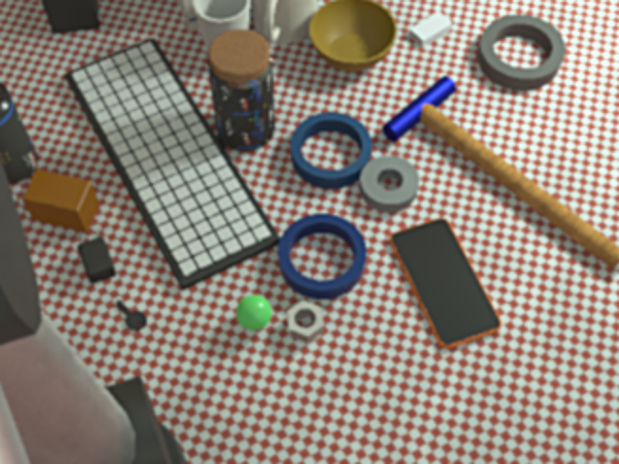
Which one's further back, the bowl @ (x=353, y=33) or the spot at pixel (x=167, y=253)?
bowl @ (x=353, y=33)

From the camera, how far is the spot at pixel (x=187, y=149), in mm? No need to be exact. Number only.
1053

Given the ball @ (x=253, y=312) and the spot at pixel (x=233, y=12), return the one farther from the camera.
spot at pixel (x=233, y=12)

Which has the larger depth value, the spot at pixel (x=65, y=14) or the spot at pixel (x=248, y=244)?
spot at pixel (x=65, y=14)

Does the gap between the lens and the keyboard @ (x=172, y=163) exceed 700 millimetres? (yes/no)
yes

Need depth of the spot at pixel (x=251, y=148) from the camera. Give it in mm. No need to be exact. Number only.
1062

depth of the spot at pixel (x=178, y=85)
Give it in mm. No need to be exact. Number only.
1110

